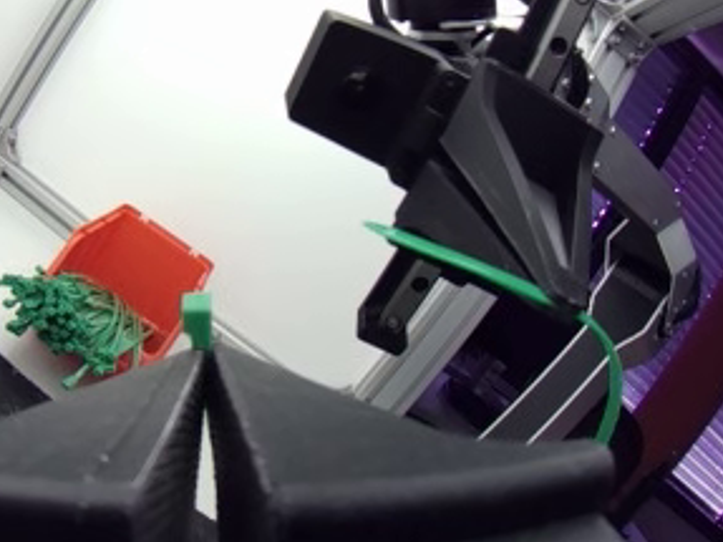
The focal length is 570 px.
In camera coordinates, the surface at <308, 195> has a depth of 81.4 centimeters.
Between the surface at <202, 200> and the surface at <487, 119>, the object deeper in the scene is the surface at <202, 200>.
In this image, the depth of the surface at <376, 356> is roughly 86.0 centimeters.
